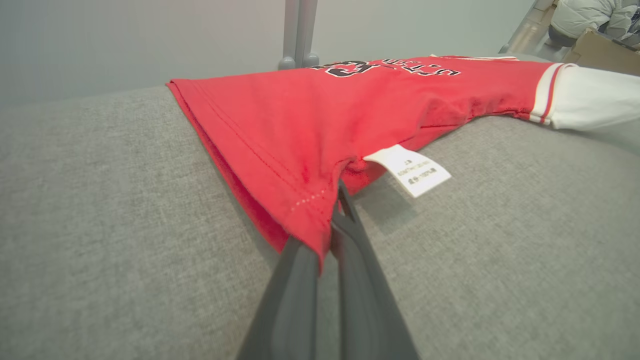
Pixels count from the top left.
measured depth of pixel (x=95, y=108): 15.5 cm
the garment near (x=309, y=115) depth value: 14.8 cm
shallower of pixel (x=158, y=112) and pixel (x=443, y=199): pixel (x=443, y=199)
